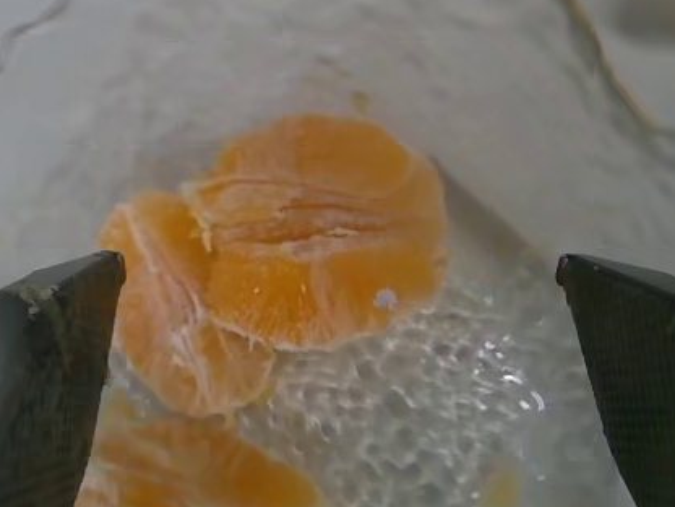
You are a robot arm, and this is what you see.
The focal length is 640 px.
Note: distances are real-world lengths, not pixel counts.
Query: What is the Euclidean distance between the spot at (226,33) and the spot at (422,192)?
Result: approximately 65 millimeters
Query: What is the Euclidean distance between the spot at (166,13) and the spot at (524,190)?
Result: approximately 98 millimeters
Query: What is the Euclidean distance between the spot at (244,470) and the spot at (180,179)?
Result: approximately 79 millimeters
